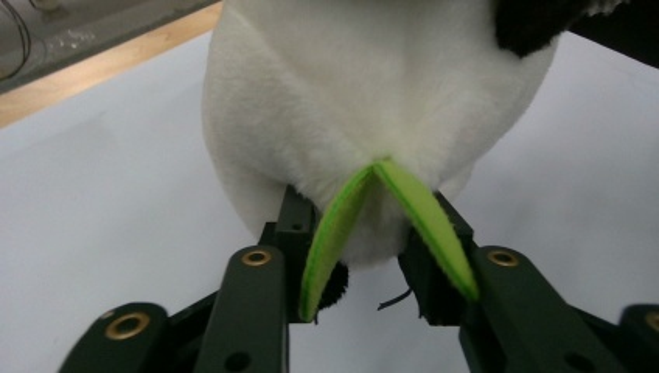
Which is closest to the camera between the green felt leaf at 330,233 and the surface at 177,219?
Closer: the green felt leaf at 330,233

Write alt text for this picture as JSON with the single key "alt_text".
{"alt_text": "A white plush toy with green leaf-like felt pieces between the black fingers of a gripper, above a white surface."}

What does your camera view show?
It shows a fuzzy white plush object with some black parts and a green, leaf-like V-shaped piece at my black gripper fingers, over a white surface.

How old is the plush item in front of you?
I can't tell its age from a photo.

